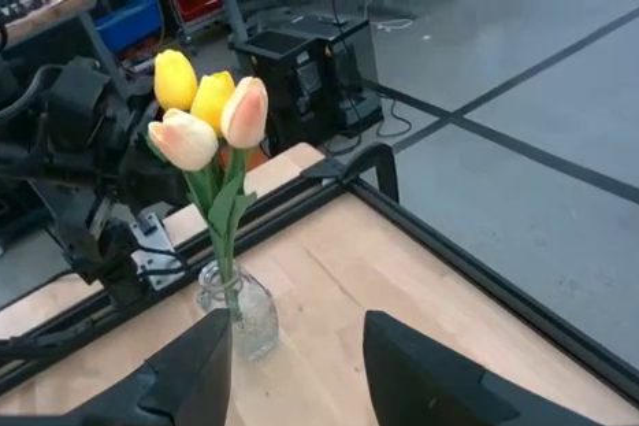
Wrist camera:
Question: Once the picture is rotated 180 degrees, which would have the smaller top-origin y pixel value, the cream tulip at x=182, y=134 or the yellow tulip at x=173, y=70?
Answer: the cream tulip

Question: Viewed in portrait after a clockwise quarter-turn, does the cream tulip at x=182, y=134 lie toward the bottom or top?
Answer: top

